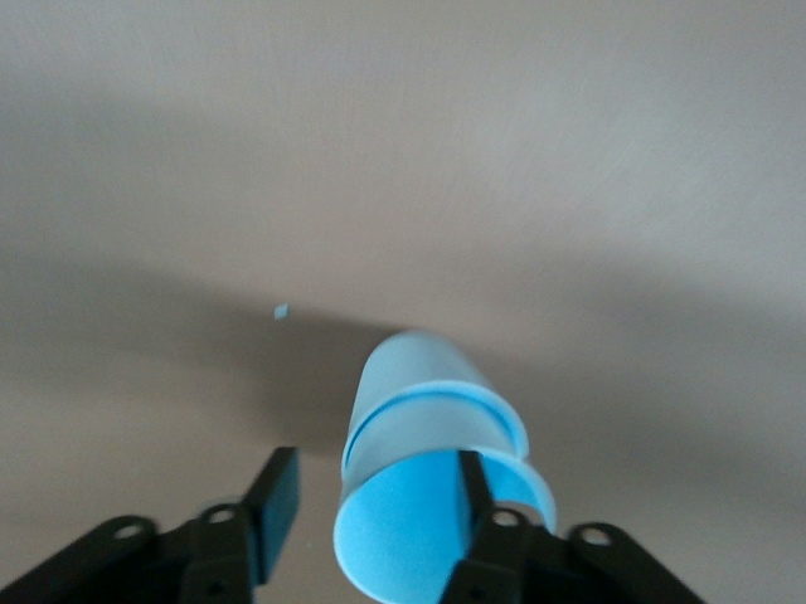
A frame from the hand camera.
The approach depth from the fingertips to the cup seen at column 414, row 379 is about 3.7 cm.
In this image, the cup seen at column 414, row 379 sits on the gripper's right.
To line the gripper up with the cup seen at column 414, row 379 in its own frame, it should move 1.3 cm right and 3.0 cm up.
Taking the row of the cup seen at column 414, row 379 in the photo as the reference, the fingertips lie below it.
